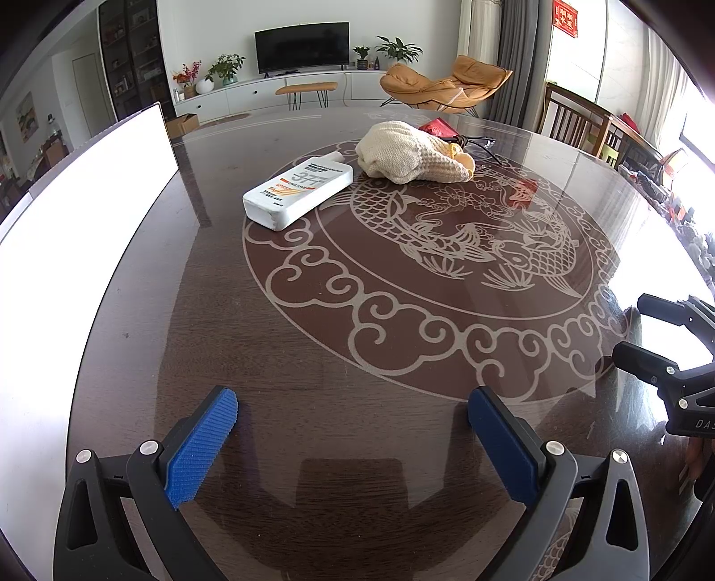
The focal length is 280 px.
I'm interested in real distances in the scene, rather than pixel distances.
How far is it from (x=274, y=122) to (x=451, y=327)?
0.438 m

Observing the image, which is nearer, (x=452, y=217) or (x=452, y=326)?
(x=452, y=326)

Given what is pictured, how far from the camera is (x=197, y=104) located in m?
2.189

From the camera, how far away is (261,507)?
87mm

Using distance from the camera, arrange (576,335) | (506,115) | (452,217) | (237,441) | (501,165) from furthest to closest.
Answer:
(506,115)
(501,165)
(452,217)
(576,335)
(237,441)

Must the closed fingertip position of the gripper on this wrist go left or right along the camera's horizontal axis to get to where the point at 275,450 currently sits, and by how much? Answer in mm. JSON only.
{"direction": "left", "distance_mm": 31}

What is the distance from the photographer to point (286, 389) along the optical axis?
11.9cm

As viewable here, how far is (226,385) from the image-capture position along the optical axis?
0.391 ft

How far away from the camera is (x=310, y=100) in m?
2.214

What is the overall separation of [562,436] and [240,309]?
0.188 meters

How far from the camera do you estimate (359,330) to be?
0.451ft

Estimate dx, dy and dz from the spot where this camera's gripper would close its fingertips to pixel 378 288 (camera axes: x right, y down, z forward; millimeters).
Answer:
(16, -46, 22)

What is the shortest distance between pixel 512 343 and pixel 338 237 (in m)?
0.126

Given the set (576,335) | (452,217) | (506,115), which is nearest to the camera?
(576,335)

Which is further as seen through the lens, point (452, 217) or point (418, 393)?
point (452, 217)

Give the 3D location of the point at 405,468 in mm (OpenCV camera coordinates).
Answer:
(22, 66, 98)

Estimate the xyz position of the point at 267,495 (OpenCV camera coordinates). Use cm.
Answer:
(-3.4, 7.7, 9.0)

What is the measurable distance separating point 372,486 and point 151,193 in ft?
1.072

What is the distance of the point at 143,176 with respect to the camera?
203mm

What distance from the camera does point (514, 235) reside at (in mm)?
186

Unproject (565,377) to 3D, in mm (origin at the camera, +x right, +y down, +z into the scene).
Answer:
(120, 39, 116)

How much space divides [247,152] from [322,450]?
0.338m

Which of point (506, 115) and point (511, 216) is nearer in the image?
point (511, 216)

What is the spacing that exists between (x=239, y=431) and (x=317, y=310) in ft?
0.239

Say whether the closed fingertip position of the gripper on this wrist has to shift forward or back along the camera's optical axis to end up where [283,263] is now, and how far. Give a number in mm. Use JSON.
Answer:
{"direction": "forward", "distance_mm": 35}

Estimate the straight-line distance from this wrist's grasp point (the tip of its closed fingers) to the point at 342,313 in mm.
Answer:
35

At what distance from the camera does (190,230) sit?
193 millimetres
